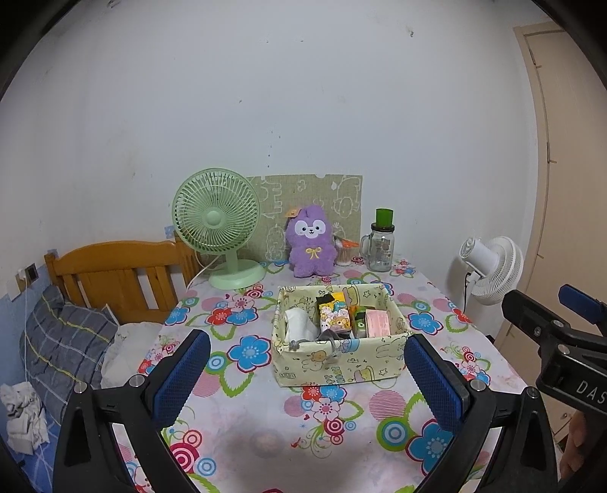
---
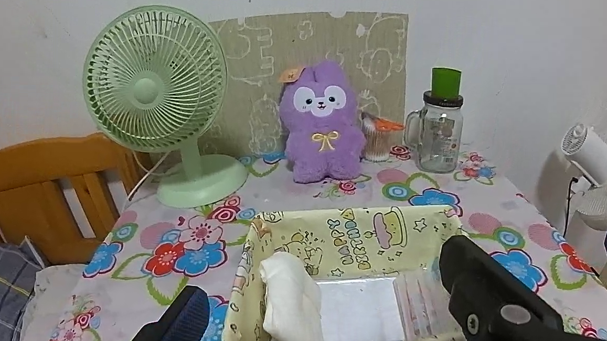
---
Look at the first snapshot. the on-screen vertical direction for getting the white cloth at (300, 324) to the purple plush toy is up
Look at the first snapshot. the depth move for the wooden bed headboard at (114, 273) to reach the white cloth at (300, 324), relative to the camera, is closer
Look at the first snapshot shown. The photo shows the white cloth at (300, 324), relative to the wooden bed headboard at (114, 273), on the right.
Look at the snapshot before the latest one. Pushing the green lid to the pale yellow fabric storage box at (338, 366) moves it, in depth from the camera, closer
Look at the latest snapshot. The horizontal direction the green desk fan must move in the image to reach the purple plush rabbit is right.
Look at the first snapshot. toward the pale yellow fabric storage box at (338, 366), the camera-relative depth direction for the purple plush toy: closer
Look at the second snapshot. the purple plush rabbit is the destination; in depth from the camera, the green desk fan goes farther
